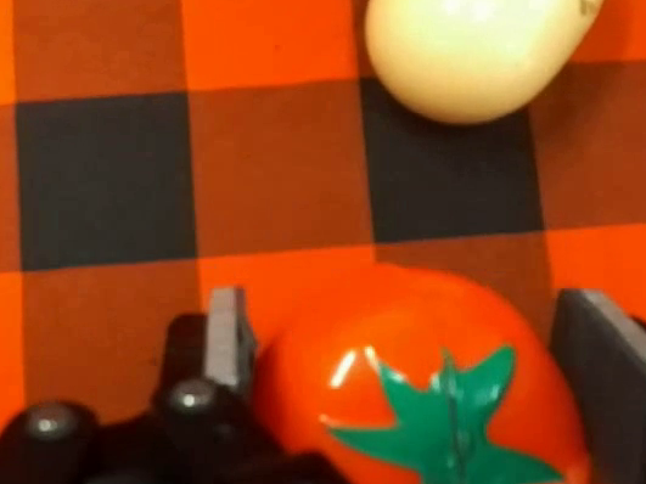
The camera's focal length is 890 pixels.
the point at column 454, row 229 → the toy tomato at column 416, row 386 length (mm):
71
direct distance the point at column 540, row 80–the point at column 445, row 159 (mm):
33
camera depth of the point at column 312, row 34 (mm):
214
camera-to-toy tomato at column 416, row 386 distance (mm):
147
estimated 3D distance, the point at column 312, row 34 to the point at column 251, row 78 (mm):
18
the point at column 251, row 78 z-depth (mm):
210
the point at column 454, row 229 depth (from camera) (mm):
211
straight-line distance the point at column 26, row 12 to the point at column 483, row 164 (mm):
114
